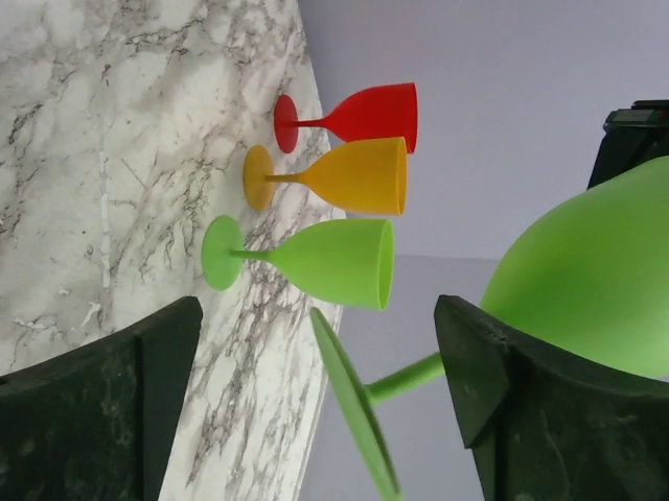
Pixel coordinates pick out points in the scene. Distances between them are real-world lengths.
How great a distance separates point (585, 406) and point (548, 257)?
0.10 meters

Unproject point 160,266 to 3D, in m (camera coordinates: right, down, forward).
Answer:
(-0.140, 0.011, 0.326)

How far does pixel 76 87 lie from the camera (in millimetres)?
246

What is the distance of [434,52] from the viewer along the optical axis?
1.964 feet

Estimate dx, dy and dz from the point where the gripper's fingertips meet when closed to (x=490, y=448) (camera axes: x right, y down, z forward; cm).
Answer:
(4.5, 3.0, -4.9)

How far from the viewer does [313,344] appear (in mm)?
697

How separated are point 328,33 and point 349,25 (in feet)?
0.11

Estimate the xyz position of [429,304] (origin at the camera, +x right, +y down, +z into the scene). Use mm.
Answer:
(198, 111, 880)

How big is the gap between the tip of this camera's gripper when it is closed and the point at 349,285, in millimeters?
192

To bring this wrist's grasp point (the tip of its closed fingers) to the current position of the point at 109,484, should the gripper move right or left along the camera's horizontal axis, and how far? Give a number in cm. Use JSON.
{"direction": "left", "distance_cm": 4.2}

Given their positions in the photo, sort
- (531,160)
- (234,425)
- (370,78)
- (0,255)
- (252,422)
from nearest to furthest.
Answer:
(0,255)
(234,425)
(252,422)
(370,78)
(531,160)

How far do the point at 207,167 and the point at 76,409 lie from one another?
328 millimetres

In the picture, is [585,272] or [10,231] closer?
[585,272]

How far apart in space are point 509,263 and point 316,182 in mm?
302

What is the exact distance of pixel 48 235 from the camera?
23.5cm

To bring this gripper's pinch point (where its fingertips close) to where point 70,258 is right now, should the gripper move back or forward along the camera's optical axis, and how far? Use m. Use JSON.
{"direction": "forward", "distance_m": 0.099}

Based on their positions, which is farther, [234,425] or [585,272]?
[234,425]

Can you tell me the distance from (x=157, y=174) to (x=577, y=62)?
1.885 feet

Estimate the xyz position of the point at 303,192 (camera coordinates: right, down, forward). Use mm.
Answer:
(-49, -89, 616)

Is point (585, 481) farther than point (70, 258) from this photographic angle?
No

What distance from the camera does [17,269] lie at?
21.8 cm

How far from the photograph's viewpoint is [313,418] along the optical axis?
28.45 inches

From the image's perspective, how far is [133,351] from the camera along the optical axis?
0.322 feet

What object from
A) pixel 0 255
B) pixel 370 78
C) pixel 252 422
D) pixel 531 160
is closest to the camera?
pixel 0 255

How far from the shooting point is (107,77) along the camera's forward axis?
0.27 metres

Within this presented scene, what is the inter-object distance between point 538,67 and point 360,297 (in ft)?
1.54

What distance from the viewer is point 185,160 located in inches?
13.71
